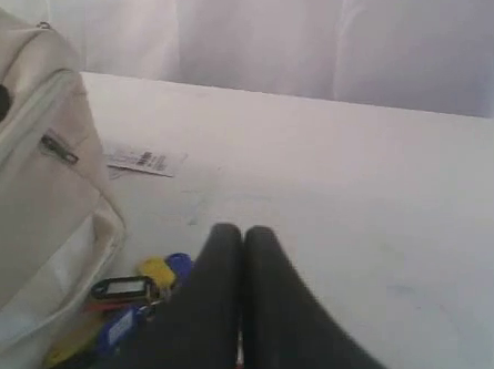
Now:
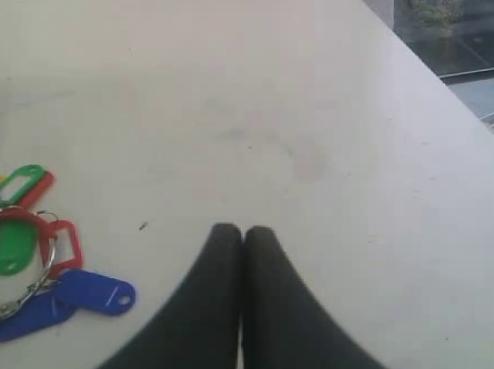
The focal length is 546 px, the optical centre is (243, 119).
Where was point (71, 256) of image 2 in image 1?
hidden
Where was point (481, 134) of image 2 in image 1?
out of view
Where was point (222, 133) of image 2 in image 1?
[395, 285]
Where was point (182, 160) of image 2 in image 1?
[353, 300]
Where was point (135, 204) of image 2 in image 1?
hidden
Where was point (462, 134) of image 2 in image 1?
out of view
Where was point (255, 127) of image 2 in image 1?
[429, 291]
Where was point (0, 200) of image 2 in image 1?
hidden
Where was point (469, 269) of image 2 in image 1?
out of view
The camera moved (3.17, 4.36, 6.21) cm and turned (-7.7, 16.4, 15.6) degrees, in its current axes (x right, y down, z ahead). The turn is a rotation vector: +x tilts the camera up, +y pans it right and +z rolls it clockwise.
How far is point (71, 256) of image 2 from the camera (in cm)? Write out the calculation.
In image 1: hidden, so can't triangulate
Depth ≈ 33.6 cm
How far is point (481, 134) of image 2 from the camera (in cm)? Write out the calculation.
In image 1: out of view, so can't triangulate
Depth ≈ 41.1 cm
